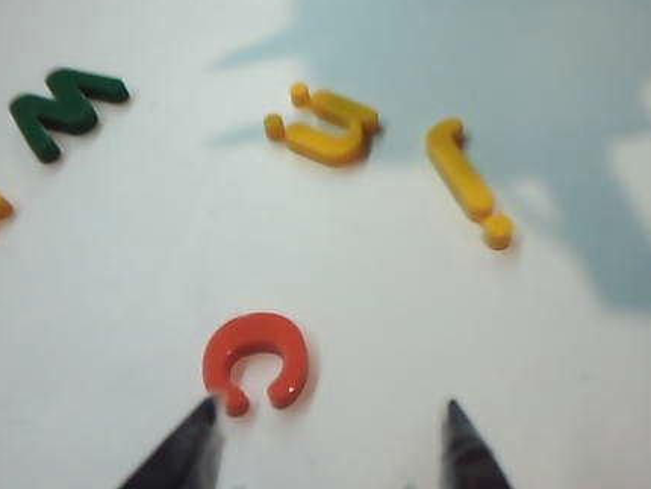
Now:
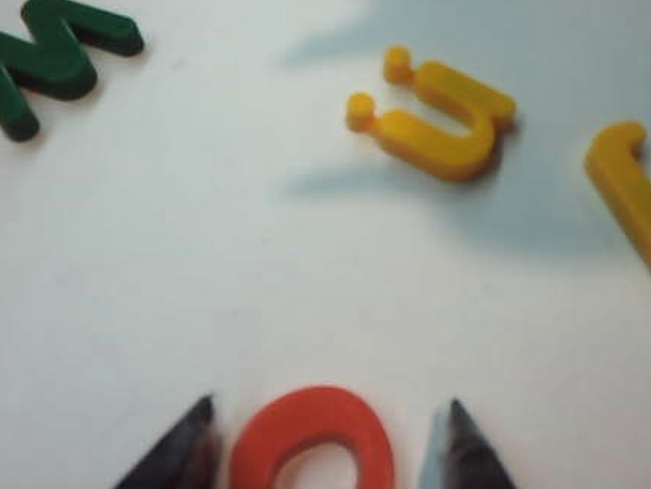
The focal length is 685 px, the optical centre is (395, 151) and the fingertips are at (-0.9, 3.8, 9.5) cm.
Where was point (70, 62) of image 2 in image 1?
[79, 110]
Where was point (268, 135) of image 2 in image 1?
[213, 146]
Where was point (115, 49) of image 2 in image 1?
[109, 99]
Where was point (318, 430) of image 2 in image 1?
[256, 340]
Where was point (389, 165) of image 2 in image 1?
[295, 160]
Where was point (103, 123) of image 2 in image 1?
[103, 148]
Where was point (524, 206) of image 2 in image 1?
[384, 179]
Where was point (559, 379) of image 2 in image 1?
[400, 284]
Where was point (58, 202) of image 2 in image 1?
[74, 199]
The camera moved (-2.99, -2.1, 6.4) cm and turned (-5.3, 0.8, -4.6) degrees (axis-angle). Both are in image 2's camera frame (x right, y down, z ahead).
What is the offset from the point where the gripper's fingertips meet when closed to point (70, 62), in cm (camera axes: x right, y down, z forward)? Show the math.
Match in image 1: (79, 110)
Lens distortion: small
Without the rotation = (79, 110) rotated by (5.3, -0.8, 4.6) degrees = (71, 19)
Shift in y = 19 - 62 = -43 px
Pixels from centre = 19 - 151 = -132 px
Depth = (focal length · move down - pixels from centre · move ahead) / shift = (685 · (-2.1) - (-132) · 6.4) / (-43) = (-1438.5 - (-844.8)) / (-43) = -593.7 / (-43) = 13.8 cm
Right of the camera = (x - centre x) · depth / focal length = (70 - 395) · 13.8 / 685 = -6.5 cm
Down from the camera = (y - centre y) · depth / focal length = (62 - 151) · 13.8 / 685 = -1.8 cm
From the fingertips = (right, down, depth) - fingertips = (-6.5, -1.8, 13.8) - (-0.9, 3.8, 9.5) = (-5.6, -5.6, 4.3) cm
Would closing now pinch that exact spot? no
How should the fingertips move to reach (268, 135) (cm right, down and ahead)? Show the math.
Match in image 1: (213, 146)
Lens distortion: small
Without the rotation = (213, 146) rotated by (5.3, -0.8, 4.6) degrees = (205, 67)
Shift in y = 67 - 135 = -68 px
Pixels from centre = 67 - 151 = -84 px
Depth = (focal length · move down - pixels from centre · move ahead) / shift = (685 · (-2.1) - (-84) · 6.4) / (-68) = (-1438.5 - (-537.6)) / (-68) = -900.9 / (-68) = 13.2 cm
Right of the camera = (x - centre x) · depth / focal length = (268 - 395) · 13.2 / 685 = -2.4 cm
Down from the camera = (y - centre y) · depth / focal length = (135 - 151) · 13.2 / 685 = -0.3 cm
From the fingertips = (right, down, depth) - fingertips = (-2.4, -0.3, 13.2) - (-0.9, 3.8, 9.5) = (-1.5, -4.1, 3.7) cm
Would closing now pinch that exact spot? no
